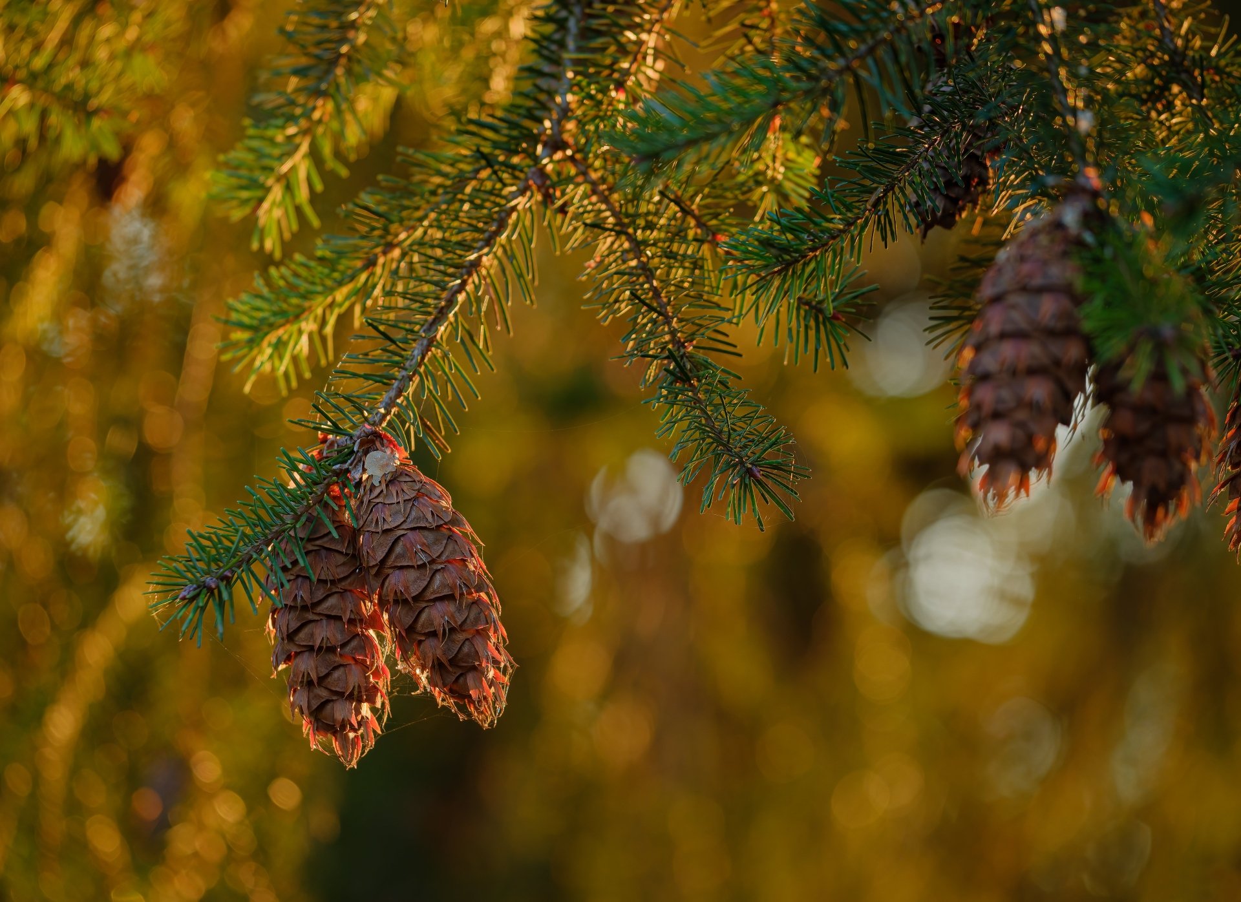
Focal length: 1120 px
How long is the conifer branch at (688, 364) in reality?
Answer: 13.1 centimetres
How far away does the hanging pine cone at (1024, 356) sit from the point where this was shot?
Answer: 26.5 centimetres
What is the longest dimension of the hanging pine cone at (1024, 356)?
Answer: 7.5 centimetres
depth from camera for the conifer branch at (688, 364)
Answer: 35.5 centimetres
